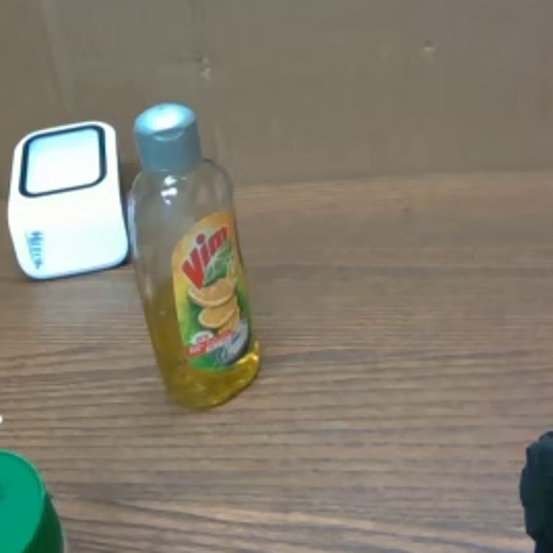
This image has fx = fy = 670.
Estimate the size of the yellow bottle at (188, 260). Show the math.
Actual span ≈ 16.6 cm
Edge pixels: (161, 105), (214, 406)
Span in pixels = √((214 - 161)² + (406 - 105)²) = 306 px
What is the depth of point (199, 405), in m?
0.37
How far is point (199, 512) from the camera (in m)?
0.31
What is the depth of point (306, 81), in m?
0.59
